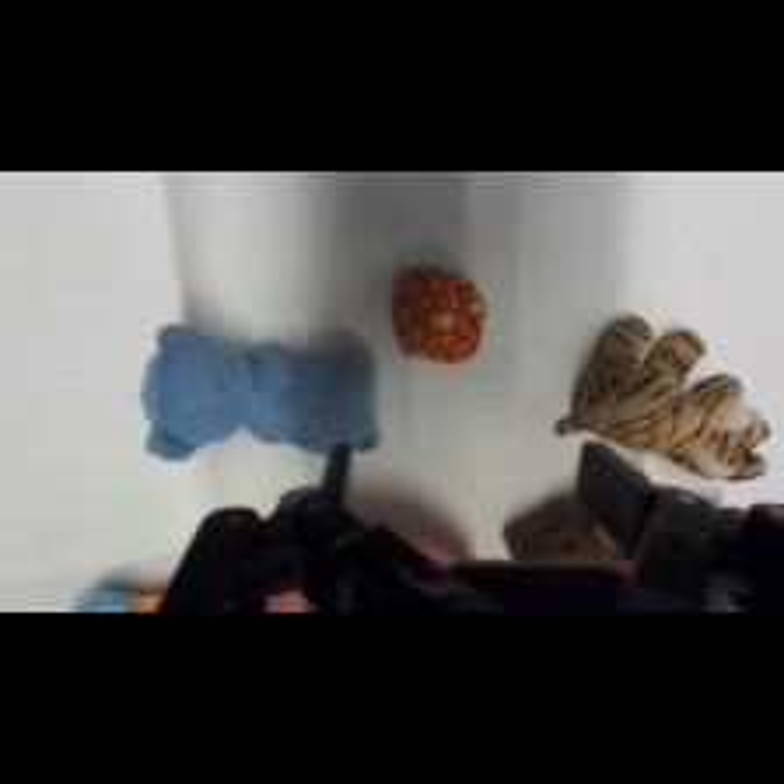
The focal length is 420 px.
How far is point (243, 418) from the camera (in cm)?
27.4
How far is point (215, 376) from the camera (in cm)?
26.1
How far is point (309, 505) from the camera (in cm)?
10.5
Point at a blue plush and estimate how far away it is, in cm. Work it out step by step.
Location: (197, 393)
Opposite edges: (144, 395), (371, 384)
Size in pixels = √((371 - 144)² + (395 - 384)²) = 227 px
True size ≈ 13.9 cm
Distance = focal length × true size / size in pixels = 420 × 13.9 / 227 = 25.7 cm
